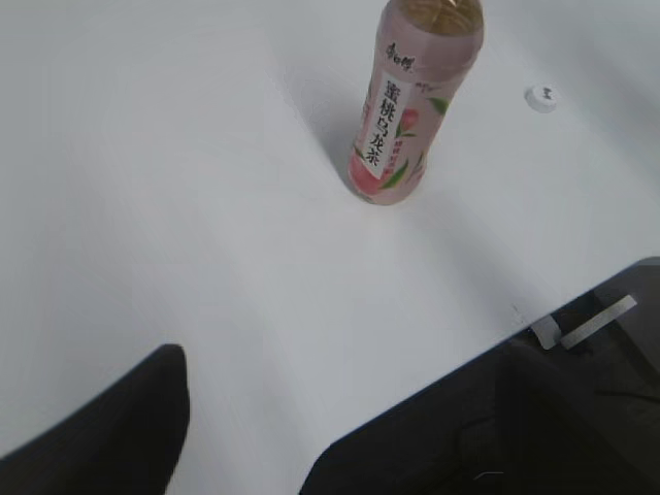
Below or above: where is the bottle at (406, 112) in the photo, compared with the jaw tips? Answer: In the photo, the bottle at (406, 112) is above the jaw tips.
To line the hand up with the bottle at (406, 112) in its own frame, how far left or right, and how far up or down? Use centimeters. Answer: You'd move 4.5 cm to the right and 2.9 cm up.
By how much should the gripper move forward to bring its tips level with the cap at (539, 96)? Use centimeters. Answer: The cap at (539, 96): 40.0 cm.
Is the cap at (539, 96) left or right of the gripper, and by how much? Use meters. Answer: Around 0.193 m to the right.
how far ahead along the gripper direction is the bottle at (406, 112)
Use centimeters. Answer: Close to 23.3 cm.
